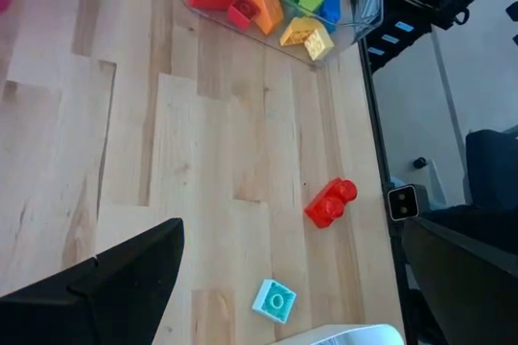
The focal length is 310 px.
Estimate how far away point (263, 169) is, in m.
0.375
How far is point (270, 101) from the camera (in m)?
0.410
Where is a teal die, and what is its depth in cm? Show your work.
Position in the image: (275, 298)
Opposite edges: (258, 292), (291, 309)
Apparent size = sqrt((291 - 258)^2 + (309 - 292)^2) = 37 px
Actual size: about 3.8 cm
Depth = focal length * actual size / apparent size = 310 * 3.8 / 37 = 31.8 cm
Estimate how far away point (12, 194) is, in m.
0.259
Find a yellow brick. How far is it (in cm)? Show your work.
Position in the image: (317, 43)
Opposite edges: (308, 50), (329, 38)
Apparent size = sqrt((329 - 308)^2 + (50 - 38)^2) = 24 px
Actual size: about 3.5 cm
Depth = focal length * actual size / apparent size = 310 * 3.5 / 24 = 45.2 cm
